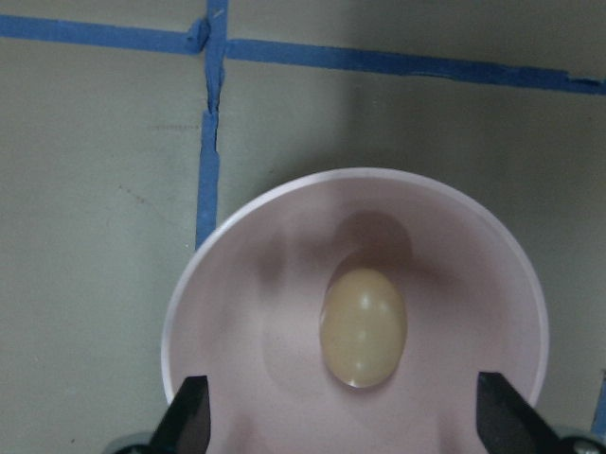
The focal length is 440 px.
> Quick sanity check: the spot at pixel (77,29) more than 50 cm out from the camera? Yes or no?
no
> What's the spatial distance between the spot at pixel (445,313) and the spot at pixel (122,435)?
approx. 19.3 cm
> Which object lies further away from the lens, the spot at pixel (445,313) or the spot at pixel (186,415)?
the spot at pixel (445,313)
